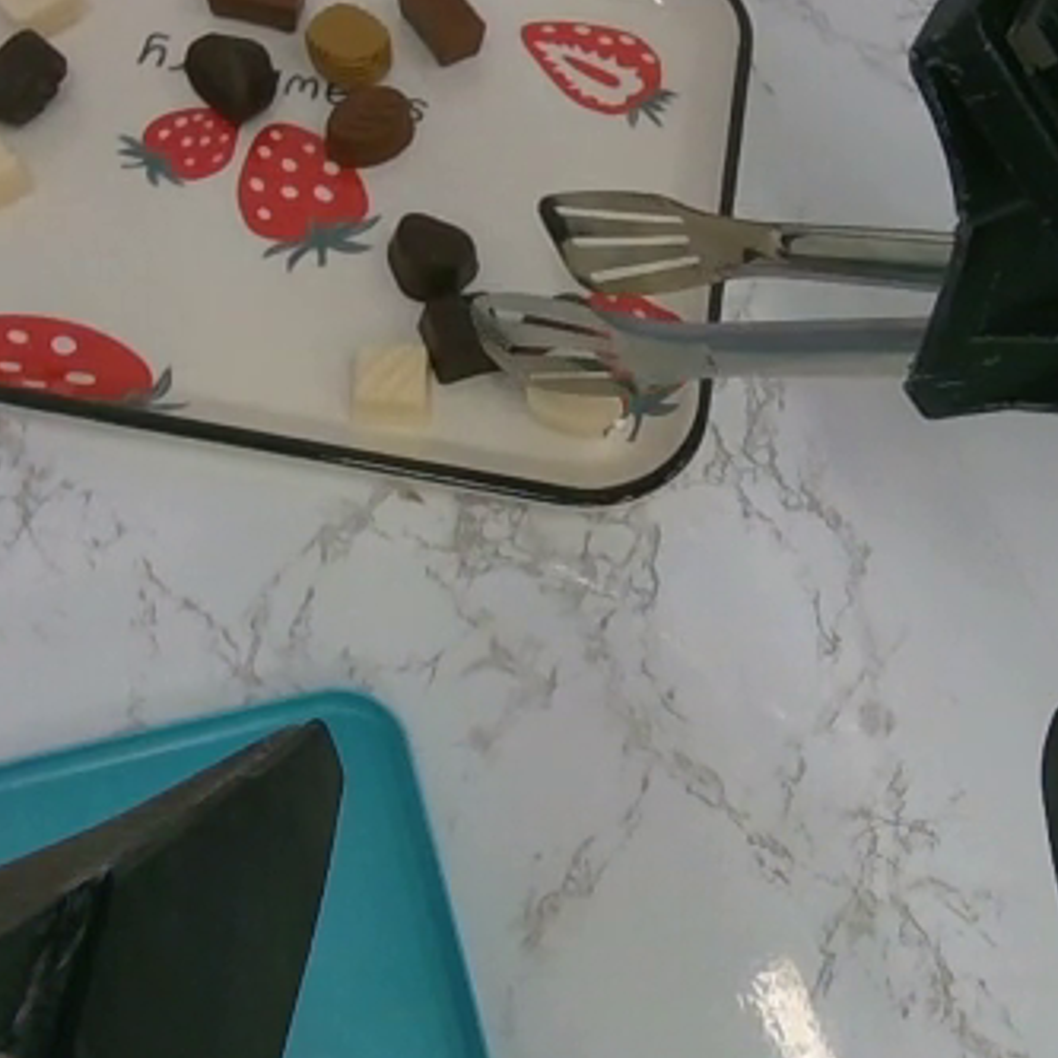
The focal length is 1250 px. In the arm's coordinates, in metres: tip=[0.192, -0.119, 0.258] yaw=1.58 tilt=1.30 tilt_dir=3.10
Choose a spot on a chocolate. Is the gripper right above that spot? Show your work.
Chocolate: pixel (436, 11)
Spot straight below the gripper: (533, 990)
Gap right in the picture ≈ -0.059 m
Gap up in the picture ≈ 0.361 m
Picture right, in the arm's axes = (cos(yaw), sin(yaw)) = (cos(1.58), sin(1.58)) = (-0.009, 1.000)
Picture up, in the arm's axes = (-sin(yaw), cos(yaw)) = (-1.000, -0.009)
Move = gap right × picture right + gap up × picture up = -0.059 × (-0.009, 1.000) + 0.361 × (-1.000, -0.009) = (-0.360, -0.062) m
Goal = tip + move = (0.192, -0.119) + (-0.360, -0.062) = (-0.168, -0.181) m
Distance to move = √((-0.360)² + (-0.062)²) = 0.365 m
Lined up (within 0.02 m)? 0.365 ≥ 0.02, so no
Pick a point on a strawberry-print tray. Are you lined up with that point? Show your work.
Strawberry-print tray: pixel (189, 281)
Spot straight below the gripper: (533, 990)
Gap right in the picture ≈ -0.133 m
Gap up in the picture ≈ 0.234 m
Picture right, in the arm's axes = (cos(yaw), sin(yaw)) = (cos(1.58), sin(1.58)) = (-0.009, 1.000)
Picture up, in the arm's axes = (-sin(yaw), cos(yaw)) = (-1.000, -0.009)
Move = gap right × picture right + gap up × picture up = -0.133 × (-0.009, 1.000) + 0.234 × (-1.000, -0.009) = (-0.233, -0.135) m
Goal = tip + move = (0.192, -0.119) + (-0.233, -0.135) = (-0.041, -0.254) m
Distance to move = √((-0.233)² + (-0.135)²) = 0.269 m
Lined up (within 0.02 m)? 0.269 ≥ 0.02, so no
